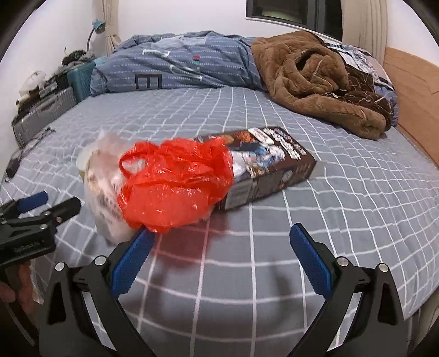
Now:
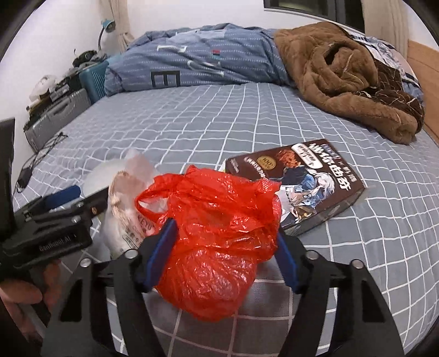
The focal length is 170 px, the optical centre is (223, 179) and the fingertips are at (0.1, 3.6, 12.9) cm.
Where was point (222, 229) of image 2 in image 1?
[183, 173]
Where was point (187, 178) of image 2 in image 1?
[163, 145]
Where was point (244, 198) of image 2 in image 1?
[203, 151]
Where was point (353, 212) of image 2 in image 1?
[309, 185]
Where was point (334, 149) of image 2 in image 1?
[285, 132]
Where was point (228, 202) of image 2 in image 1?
[190, 156]
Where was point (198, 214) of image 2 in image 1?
[167, 164]
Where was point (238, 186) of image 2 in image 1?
[199, 145]
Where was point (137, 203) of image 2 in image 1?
[120, 162]
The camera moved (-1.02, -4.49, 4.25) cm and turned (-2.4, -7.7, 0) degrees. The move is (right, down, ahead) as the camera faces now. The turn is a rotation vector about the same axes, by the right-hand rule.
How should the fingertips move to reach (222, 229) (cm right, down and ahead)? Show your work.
In image 1: (183, 173)
Lens distortion: small
Corrected for the turn = (183, 173) rotated by (2.4, 7.7, 0) degrees = (206, 166)
Disparity in y = 166 - 229 = -63 px
Pixels from centre = 166 - 179 = -13 px
Depth = (focal length * move down - pixels from centre * move ahead) / disparity = (170 * (-4.49) - (-13) * 4.25) / (-63) = (-763.3 - (-55.25)) / (-63) = -708.05 / (-63) = 11.2 cm
Right of the camera = (x - centre x) * depth / focal length = (222 - 223) * 11.2 / 170 = -0.1 cm
Down from the camera = (y - centre y) * depth / focal length = (229 - 179) * 11.2 / 170 = 3.3 cm
From the fingertips = (right, down, depth) - fingertips = (-0.1, 3.3, 11.2) - (0.1, 3.6, 12.9) = (-0.2, -0.3, -1.7) cm
Between the fingers? yes
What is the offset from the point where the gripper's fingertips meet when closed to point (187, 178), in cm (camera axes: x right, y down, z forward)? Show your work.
In image 1: (163, 145)
Lens distortion: too large to triangulate
Estimated depth ~ 13.1 cm
Right of the camera = (x - centre x) * depth / focal length = (187 - 223) * 13.1 / 170 = -2.8 cm
Down from the camera = (y - centre y) * depth / focal length = (178 - 179) * 13.1 / 170 = -0.1 cm
From the fingertips = (right, down, depth) - fingertips = (-2.8, -0.1, 13.1) - (0.1, 3.6, 12.9) = (-2.9, -3.7, 0.2) cm
Between the fingers? no
